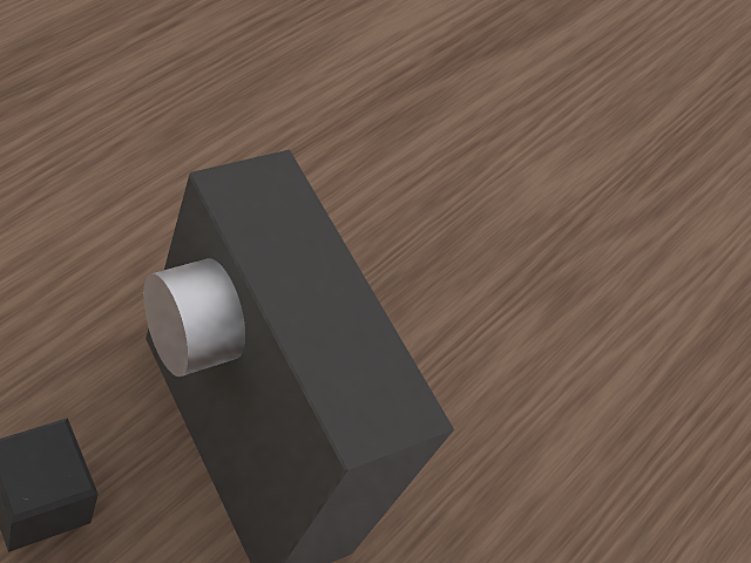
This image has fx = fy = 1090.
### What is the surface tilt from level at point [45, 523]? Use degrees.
90°

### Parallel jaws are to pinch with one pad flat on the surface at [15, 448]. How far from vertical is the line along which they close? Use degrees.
0°

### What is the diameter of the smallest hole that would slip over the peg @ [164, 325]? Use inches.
0.9in

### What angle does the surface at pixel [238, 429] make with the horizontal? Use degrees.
90°

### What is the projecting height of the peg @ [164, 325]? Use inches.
0.5in

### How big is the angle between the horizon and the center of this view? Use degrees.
51°

